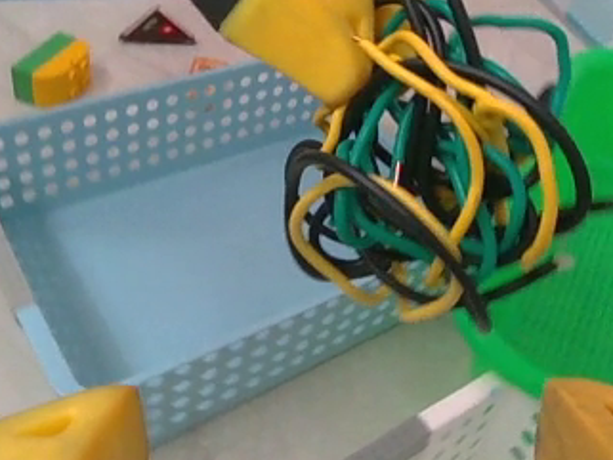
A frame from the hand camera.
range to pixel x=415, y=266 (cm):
18.6
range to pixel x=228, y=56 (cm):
69.1
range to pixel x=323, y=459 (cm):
42.9
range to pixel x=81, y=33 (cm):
68.6
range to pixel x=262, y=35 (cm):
17.9
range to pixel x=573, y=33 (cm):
85.1
